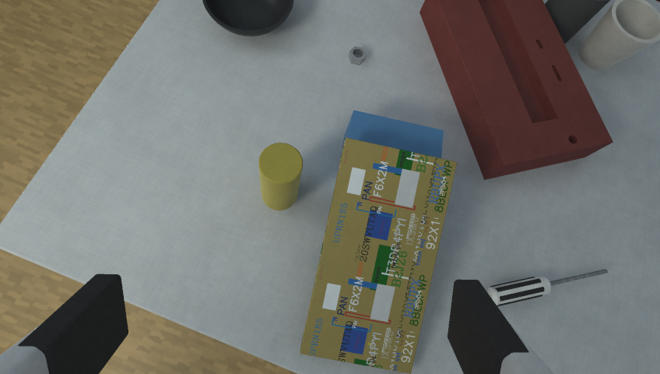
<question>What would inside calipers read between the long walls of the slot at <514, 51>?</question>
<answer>roughly 0.028 metres</answer>
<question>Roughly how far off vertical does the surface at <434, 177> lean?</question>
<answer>roughly 69 degrees</answer>
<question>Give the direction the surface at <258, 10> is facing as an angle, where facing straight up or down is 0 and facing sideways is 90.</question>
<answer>roughly 0 degrees</answer>
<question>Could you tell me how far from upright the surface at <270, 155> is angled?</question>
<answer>roughly 90 degrees</answer>
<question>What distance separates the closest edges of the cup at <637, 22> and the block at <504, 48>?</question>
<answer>roughly 0.045 metres</answer>
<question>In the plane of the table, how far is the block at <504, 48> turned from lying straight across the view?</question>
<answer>roughly 75 degrees</answer>
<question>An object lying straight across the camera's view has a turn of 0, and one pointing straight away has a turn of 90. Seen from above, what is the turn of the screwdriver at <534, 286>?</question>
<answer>roughly 12 degrees</answer>
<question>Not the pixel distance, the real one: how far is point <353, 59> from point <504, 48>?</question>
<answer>roughly 0.159 metres</answer>
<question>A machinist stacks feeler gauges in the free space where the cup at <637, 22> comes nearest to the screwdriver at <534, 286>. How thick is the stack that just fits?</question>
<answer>roughly 0.226 metres</answer>
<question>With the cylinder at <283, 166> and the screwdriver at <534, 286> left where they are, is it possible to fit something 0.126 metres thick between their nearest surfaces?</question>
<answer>yes</answer>
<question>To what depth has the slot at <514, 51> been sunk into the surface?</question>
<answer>roughly 0.013 metres</answer>
